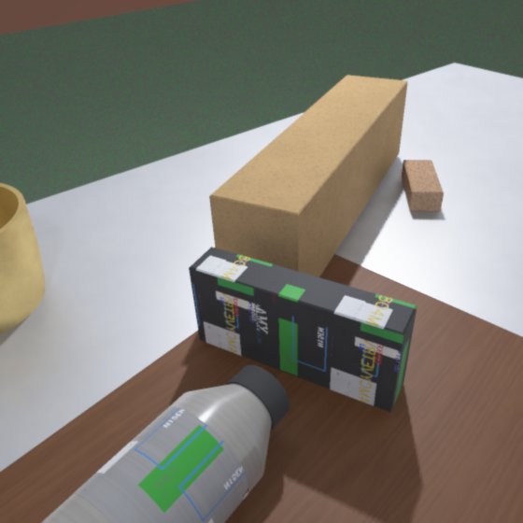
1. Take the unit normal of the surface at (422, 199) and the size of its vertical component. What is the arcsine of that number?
Roughly 0 degrees.
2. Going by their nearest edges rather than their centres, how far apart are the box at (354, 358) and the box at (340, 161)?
Roughly 2.7 cm.
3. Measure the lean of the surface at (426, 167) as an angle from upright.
Roughly 90 degrees.
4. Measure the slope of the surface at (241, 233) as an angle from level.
Roughly 90 degrees.
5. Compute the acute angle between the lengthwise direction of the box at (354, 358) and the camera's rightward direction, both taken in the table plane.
Roughly 29 degrees.
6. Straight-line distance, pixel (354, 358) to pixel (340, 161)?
Roughly 14.5 cm.
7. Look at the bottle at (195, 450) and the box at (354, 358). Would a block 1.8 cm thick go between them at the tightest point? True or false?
True.
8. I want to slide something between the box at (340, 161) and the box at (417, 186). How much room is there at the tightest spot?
Roughly 1.3 cm.
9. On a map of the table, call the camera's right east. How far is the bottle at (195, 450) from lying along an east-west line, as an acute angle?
Roughly 52 degrees.
